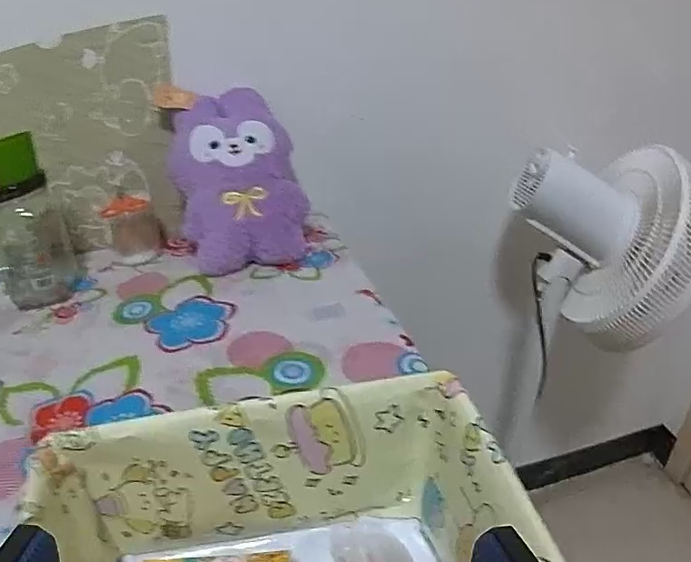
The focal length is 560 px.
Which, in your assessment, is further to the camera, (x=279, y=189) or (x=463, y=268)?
(x=463, y=268)

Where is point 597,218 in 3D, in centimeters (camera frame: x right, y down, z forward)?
(31.4, -8.7, 64.8)

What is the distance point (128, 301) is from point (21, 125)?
0.917 feet

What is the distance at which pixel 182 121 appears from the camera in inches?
23.97

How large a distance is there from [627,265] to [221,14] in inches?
22.39

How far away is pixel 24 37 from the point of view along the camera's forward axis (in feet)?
1.781

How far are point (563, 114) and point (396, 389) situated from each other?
69.1 centimetres

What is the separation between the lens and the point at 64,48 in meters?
0.567

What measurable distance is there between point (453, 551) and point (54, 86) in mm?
639

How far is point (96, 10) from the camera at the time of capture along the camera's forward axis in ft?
1.837

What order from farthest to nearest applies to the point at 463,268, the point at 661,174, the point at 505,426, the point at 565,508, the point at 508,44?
1. the point at 565,508
2. the point at 505,426
3. the point at 463,268
4. the point at 508,44
5. the point at 661,174

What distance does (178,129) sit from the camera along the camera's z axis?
1.991ft

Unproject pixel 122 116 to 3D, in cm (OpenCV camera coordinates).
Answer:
(-26.2, -20.9, 62.5)

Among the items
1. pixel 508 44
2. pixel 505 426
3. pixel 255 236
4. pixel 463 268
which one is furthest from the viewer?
pixel 505 426

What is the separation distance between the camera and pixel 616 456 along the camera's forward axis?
1231mm

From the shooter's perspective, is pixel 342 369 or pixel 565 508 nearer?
pixel 342 369

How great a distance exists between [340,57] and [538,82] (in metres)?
0.298

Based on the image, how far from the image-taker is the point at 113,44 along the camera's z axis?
23.01 inches

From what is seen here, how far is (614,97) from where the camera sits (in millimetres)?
796

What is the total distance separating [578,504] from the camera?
115.2 centimetres

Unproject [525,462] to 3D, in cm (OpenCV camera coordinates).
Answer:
(39.9, 37.4, 112.4)

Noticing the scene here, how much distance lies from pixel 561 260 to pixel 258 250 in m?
0.390

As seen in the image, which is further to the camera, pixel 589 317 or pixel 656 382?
pixel 656 382
